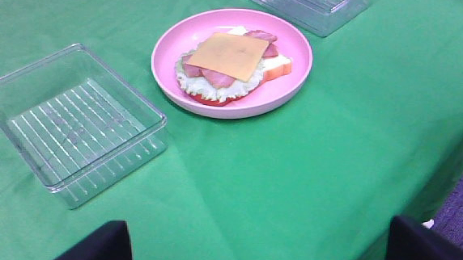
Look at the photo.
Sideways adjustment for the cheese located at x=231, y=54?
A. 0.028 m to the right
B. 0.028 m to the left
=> B
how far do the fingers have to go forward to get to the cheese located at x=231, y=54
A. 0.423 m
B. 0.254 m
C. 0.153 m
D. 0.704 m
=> A
